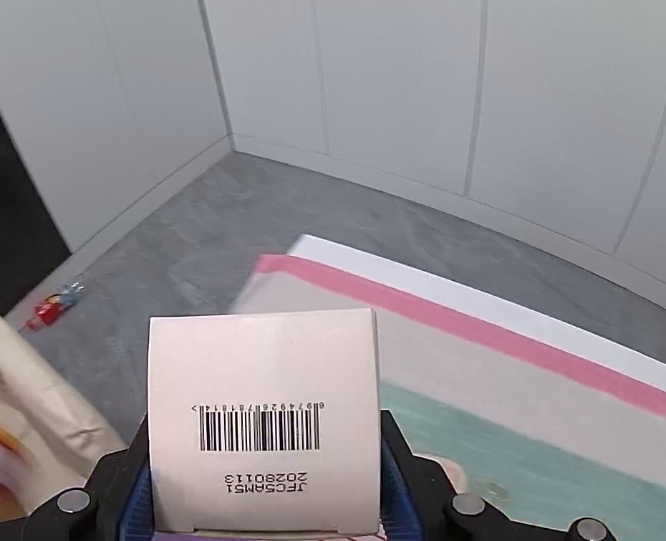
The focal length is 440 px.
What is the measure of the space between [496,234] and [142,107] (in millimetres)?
1127

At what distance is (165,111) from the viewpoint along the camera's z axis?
4.224 feet

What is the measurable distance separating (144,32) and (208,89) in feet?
1.16

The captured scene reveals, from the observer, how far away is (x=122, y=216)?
128.8 cm

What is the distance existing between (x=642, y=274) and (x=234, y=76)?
1418 millimetres

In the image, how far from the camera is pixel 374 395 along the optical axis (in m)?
0.09

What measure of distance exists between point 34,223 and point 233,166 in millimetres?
752

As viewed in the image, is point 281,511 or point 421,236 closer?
point 281,511

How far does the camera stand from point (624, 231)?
100.3 centimetres

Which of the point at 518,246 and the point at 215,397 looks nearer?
the point at 215,397

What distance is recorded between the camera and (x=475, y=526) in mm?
69

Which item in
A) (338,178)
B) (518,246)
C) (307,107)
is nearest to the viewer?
(518,246)

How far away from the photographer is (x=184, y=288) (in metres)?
1.15

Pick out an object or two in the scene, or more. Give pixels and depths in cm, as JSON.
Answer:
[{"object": "striped rug", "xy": [551, 426], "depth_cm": 37.7}, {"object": "barcode", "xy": [260, 432], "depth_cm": 8.5}]

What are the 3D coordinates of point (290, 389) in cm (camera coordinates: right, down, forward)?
(-0.8, 2.4, 8.8)

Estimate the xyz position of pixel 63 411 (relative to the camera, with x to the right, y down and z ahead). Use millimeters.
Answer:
(-241, 126, 330)

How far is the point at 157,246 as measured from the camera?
4.161 ft

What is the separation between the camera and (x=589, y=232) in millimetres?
1073
